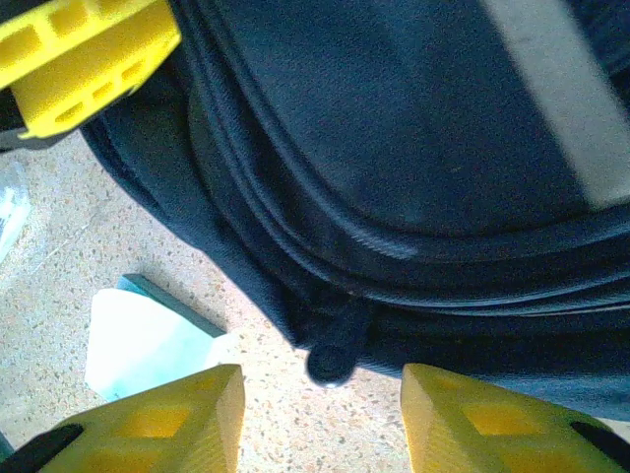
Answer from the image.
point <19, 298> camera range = 298 millimetres
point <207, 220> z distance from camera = 130 millimetres
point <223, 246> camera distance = 129 millimetres
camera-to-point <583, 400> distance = 93 millimetres
